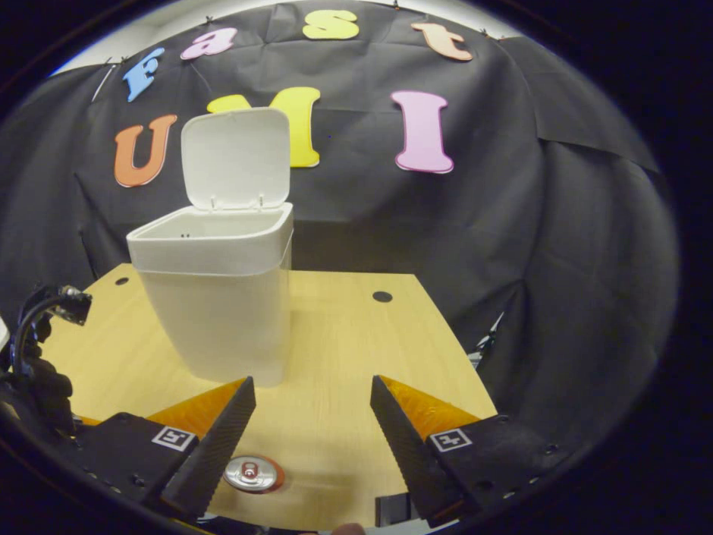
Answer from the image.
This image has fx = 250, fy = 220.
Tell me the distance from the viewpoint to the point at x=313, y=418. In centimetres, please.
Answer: 29.7
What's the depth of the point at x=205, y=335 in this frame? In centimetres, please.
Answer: 26.8
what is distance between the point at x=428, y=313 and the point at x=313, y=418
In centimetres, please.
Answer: 40.9
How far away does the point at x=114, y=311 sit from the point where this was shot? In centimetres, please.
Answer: 39.2
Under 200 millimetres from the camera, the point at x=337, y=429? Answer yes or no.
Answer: No.
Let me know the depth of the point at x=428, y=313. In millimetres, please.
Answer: 599
